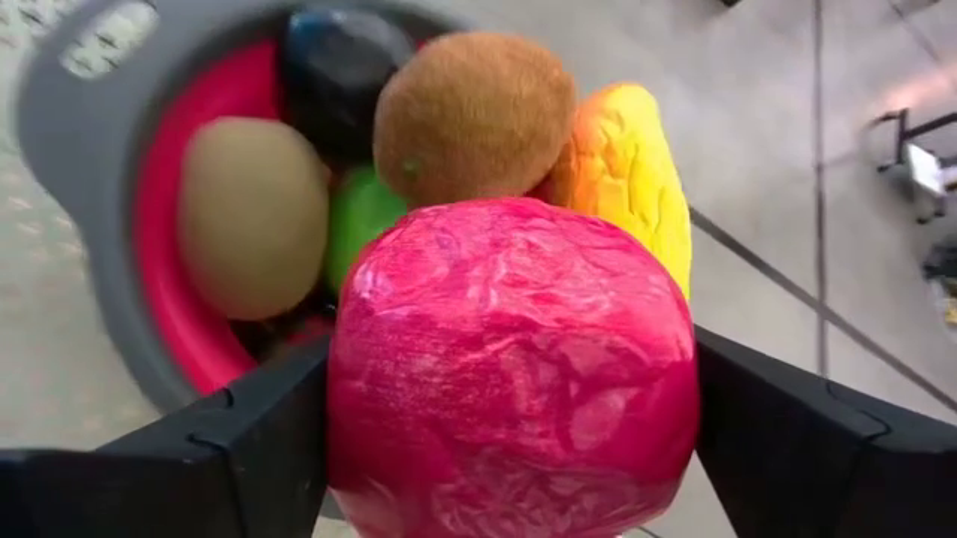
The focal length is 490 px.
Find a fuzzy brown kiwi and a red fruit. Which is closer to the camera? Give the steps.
Fuzzy brown kiwi: at (476, 102), depth ≈ 13.8 cm
Red fruit: at (513, 371), depth ≈ 7.5 cm
Depths: 7.5 < 13.8
Answer: red fruit
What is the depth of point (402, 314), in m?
0.079
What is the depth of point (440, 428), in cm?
7.4
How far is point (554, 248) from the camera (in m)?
0.087
